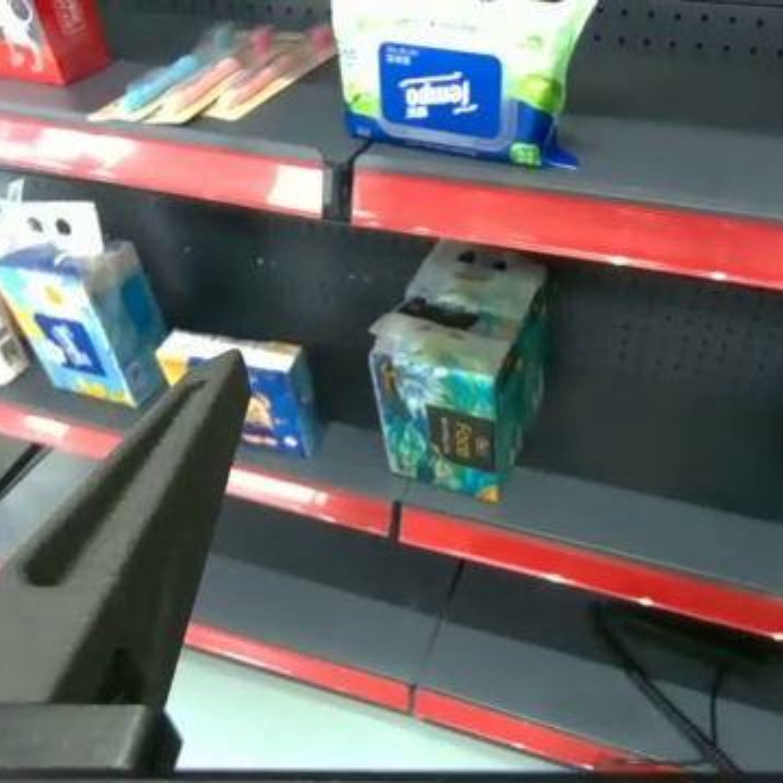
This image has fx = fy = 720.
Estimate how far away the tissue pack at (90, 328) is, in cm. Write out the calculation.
Actual span ≈ 17.5 cm
Edges: (59, 251), (120, 400)
Apparent span = √((120 - 59)² + (400 - 251)²) = 161 px
Distance = focal length · actual span / apparent span = 720 · 17.5 / 161 = 78.3 cm
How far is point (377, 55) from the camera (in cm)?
49.2
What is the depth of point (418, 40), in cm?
47.8
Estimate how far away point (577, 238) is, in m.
0.48
